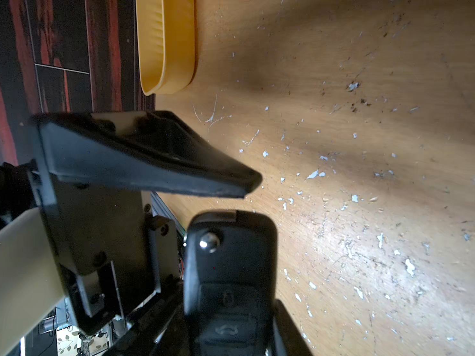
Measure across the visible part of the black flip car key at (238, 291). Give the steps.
True span ≈ 3.2 cm
Edge pixels: (183, 288), (274, 293)
Span in the image = √((274 - 183)² + (293 - 288)²) = 91 px
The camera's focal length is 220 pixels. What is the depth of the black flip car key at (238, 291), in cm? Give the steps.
Distance = focal length × true span / span in the image = 220 × 3.2 / 91 = 7.7 cm
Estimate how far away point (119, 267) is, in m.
0.127
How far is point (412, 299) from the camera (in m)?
0.165
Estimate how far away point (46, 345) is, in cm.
79.3
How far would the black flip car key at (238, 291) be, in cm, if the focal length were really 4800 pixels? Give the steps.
Distance = focal length × true span / span in the image = 4800 × 3.2 / 91 = 168.8 cm
